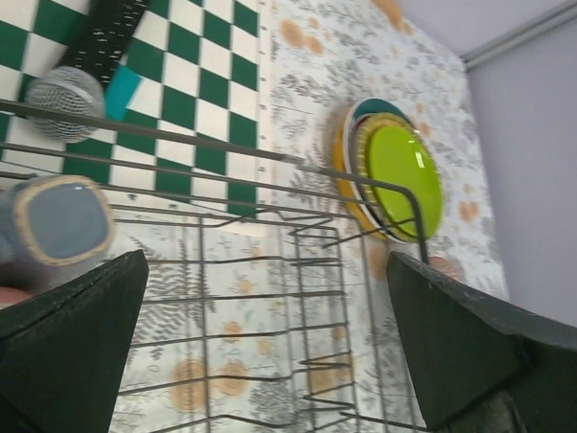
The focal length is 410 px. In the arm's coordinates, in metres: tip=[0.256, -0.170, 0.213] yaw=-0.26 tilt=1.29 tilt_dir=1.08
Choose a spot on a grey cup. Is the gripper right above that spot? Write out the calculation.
Grey cup: pixel (43, 233)
Where the gripper would land: (95, 307)
Gap right in the image: about -0.059 m
Gap up in the image: about 0.020 m
Image right, in the arm's axes = (cos(yaw), sin(yaw)) = (cos(-0.26), sin(-0.26)) = (0.966, -0.257)
Image up, in the arm's axes = (-sin(yaw), cos(yaw)) = (0.257, 0.966)
Move = gap right * image right + gap up * image up = -0.059 * (0.966, -0.257) + 0.020 * (0.257, 0.966) = (-0.052, 0.034) m
Goal = tip + move = (0.256, -0.170) + (-0.052, 0.034) = (0.204, -0.136) m
Length of the move = sqrt((-0.052)^2 + 0.034^2) = 0.062 m
Lined up (within 0.02 m)? 0.062 >= 0.02, so no
